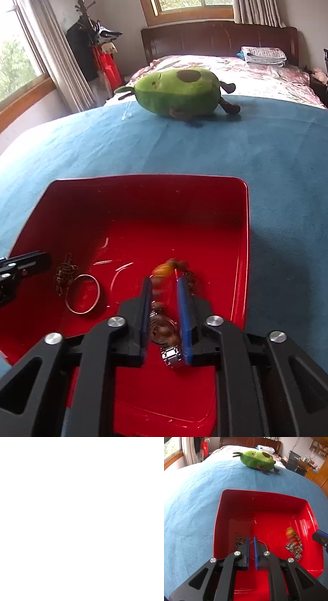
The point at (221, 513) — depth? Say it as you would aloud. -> Six inches.
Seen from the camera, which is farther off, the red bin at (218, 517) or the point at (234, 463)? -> The point at (234, 463).
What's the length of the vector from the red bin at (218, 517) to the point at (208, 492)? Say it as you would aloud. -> Six inches.
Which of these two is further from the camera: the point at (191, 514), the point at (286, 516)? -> The point at (286, 516).
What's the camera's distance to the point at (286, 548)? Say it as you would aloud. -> Seven inches.
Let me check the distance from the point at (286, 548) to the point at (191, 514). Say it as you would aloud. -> Eleven inches.
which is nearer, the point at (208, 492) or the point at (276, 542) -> The point at (276, 542).
